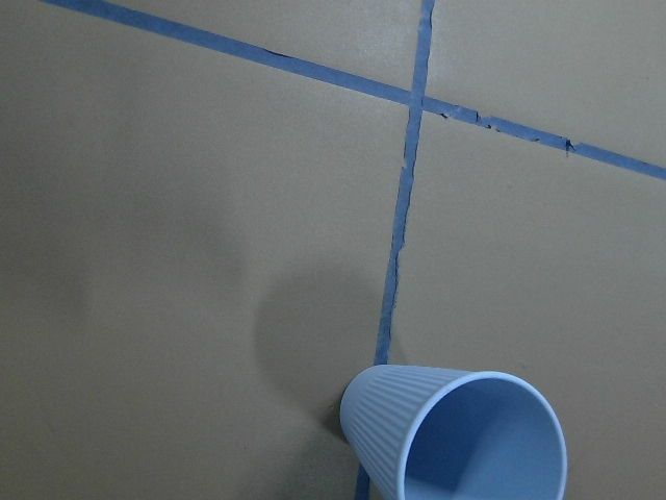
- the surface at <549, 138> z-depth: 13.9 inches
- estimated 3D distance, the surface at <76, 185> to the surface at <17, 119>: 1.7 inches
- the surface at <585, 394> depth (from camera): 13.8 inches
